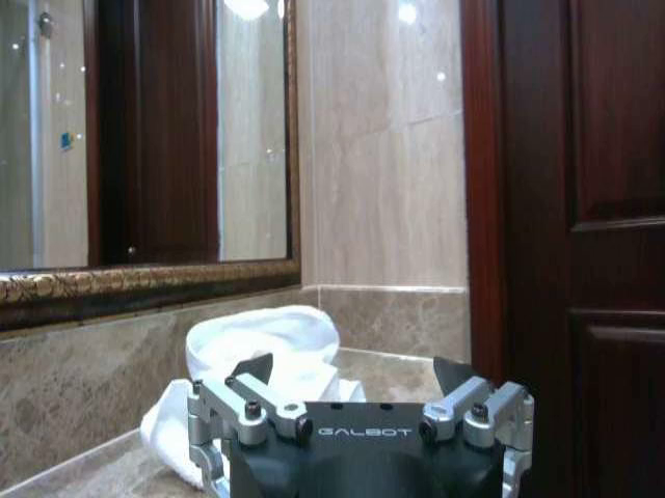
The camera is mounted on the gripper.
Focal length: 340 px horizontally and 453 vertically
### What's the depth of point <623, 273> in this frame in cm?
68.0

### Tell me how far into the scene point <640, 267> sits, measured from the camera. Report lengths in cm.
66.7

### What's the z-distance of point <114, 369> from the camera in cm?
45.6

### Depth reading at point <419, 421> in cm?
12.4

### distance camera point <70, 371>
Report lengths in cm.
41.2

